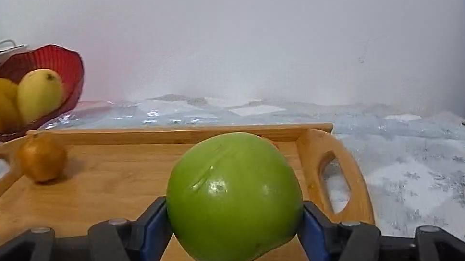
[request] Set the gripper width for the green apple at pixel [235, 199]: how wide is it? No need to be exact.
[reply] 47 mm wide.
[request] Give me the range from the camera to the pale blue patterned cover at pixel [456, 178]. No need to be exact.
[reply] 316 mm.
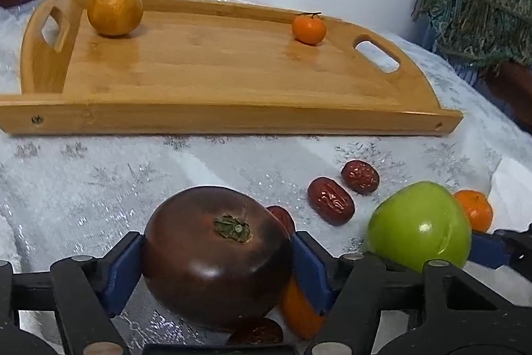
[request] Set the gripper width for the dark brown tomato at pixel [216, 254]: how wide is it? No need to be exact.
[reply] 56 mm wide.
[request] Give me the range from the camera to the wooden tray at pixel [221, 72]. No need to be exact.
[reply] 320 mm.
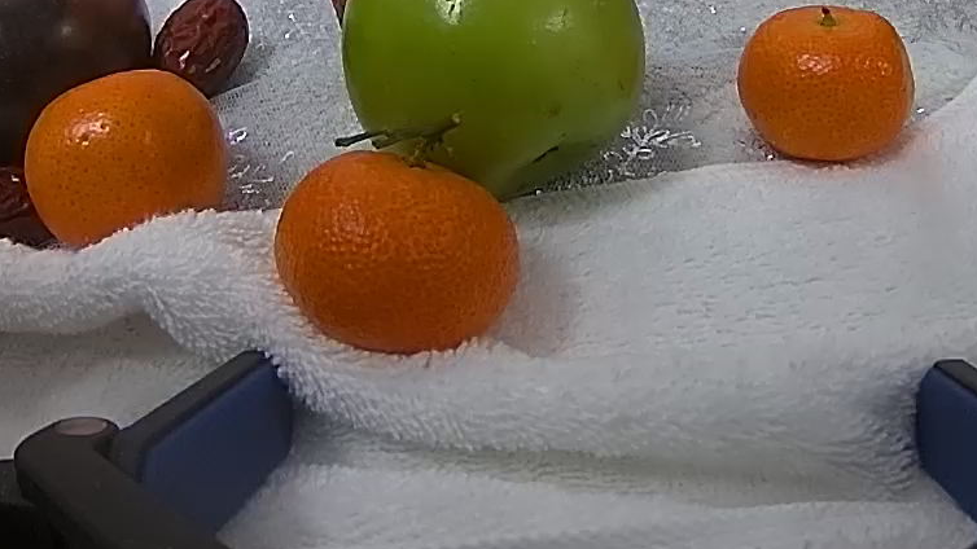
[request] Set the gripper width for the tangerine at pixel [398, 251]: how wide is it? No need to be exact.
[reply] 39 mm wide.
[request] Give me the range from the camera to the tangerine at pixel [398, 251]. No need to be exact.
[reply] 139 mm.
